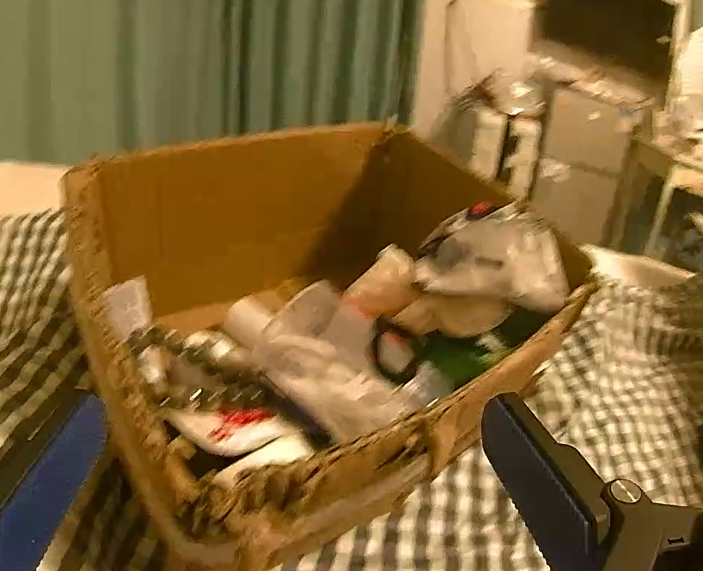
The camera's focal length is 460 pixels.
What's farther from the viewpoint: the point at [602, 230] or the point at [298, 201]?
the point at [602, 230]
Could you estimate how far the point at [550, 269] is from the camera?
21.5 centimetres
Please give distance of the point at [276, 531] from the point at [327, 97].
215.9 centimetres
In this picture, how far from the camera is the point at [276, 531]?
12.0 centimetres
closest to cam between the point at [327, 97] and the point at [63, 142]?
the point at [63, 142]
